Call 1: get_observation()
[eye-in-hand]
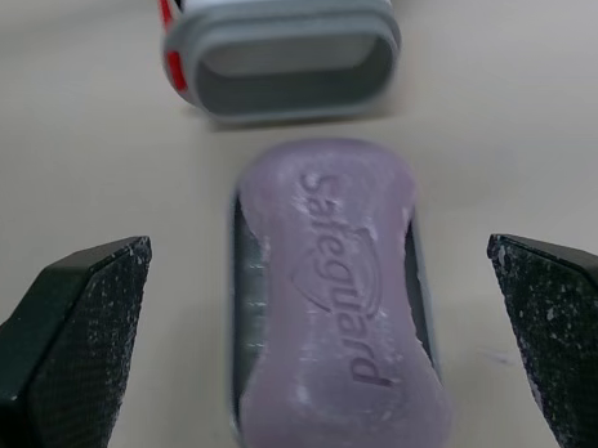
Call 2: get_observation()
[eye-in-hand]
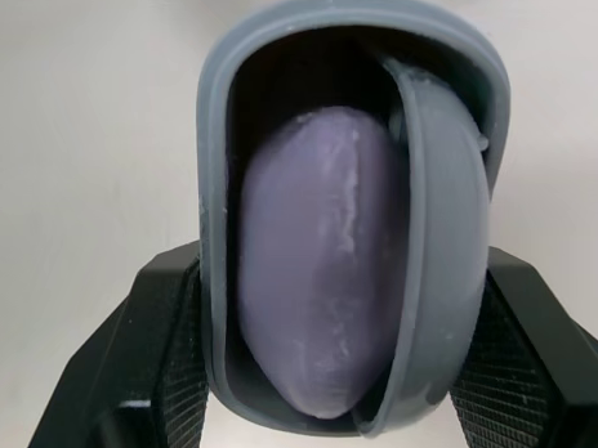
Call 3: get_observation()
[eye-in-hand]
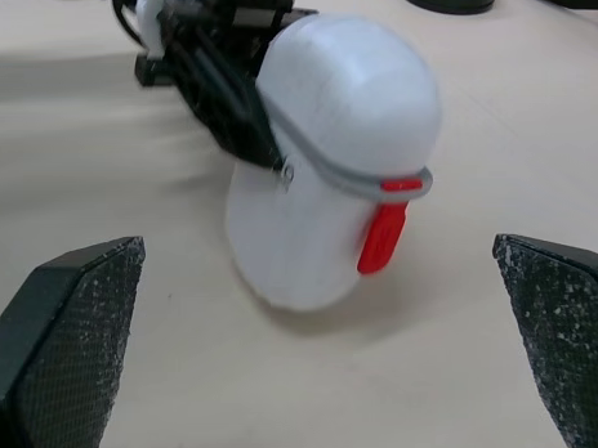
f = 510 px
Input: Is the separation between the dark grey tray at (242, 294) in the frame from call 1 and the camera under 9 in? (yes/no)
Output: Yes.
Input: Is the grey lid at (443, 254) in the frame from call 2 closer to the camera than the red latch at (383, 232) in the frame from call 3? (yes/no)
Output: Yes.
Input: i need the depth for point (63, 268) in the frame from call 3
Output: 2.9 in.
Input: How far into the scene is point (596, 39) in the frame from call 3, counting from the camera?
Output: 17.0 in.
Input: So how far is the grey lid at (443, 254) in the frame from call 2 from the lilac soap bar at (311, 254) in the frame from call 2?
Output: 0.6 in.
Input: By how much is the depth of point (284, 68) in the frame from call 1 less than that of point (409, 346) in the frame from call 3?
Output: 1.5 in.
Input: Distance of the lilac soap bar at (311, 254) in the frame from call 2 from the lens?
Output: 2.3 in.
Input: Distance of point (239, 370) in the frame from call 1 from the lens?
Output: 4.8 in.
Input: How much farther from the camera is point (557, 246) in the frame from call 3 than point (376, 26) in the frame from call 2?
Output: 1.0 in.
